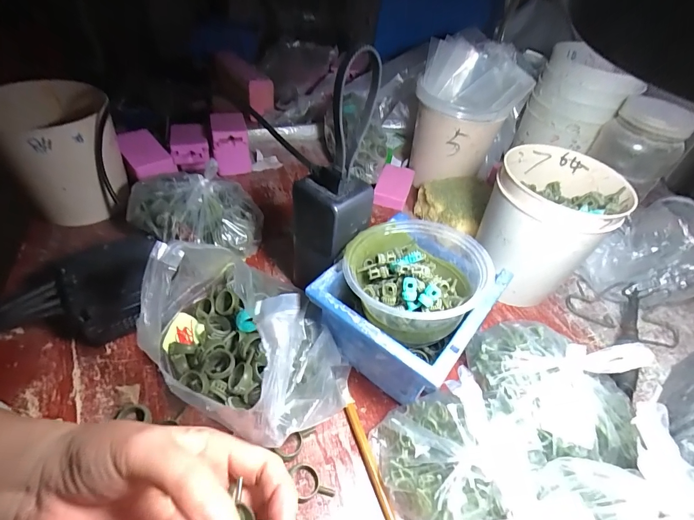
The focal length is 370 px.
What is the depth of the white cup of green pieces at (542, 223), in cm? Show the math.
Edge pixels: (499, 301), (624, 178)
Actual span ≈ 18.6 cm
Span in pixels = √((624 - 499)² + (301 - 178)²) = 175 px
Depth = focal length · actual span / span in pixels = 370 · 18.6 / 175 = 39.3 cm
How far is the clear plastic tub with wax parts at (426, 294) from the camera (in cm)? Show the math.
Edge pixels: (343, 274), (495, 274)
Actual span ≈ 12.9 cm
Span in pixels = 495 - 343 = 152 px
Depth = focal length · actual span / span in pixels = 370 · 12.9 / 152 = 31.4 cm
